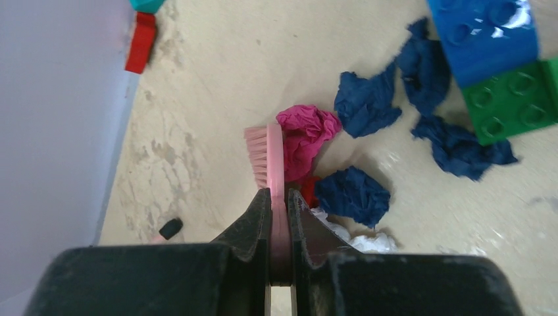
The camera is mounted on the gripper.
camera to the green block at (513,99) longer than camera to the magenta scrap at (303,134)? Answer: No.
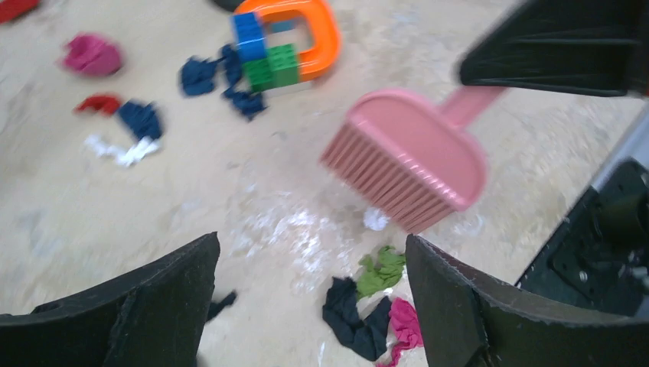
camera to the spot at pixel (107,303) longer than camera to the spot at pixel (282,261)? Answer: No.
